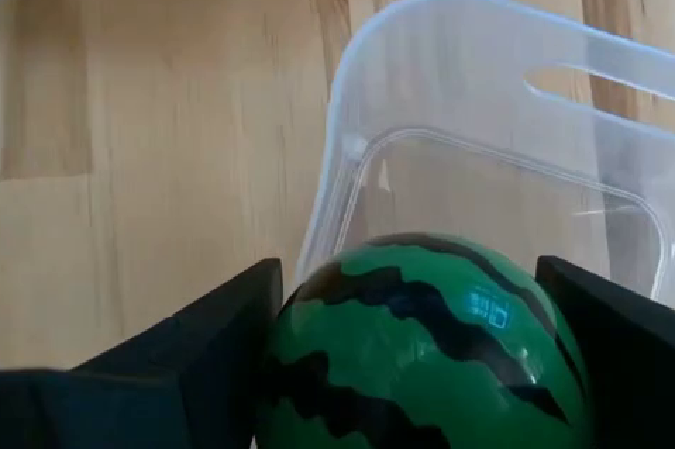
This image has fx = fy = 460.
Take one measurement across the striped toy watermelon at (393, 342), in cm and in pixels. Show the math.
Physical span ≈ 5.1 cm
Opposite edges: (271, 342), (574, 342)
Span in the image = 574 - 271 = 303 px
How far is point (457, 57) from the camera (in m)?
0.168
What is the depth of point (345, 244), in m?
0.163
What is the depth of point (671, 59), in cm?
17.3
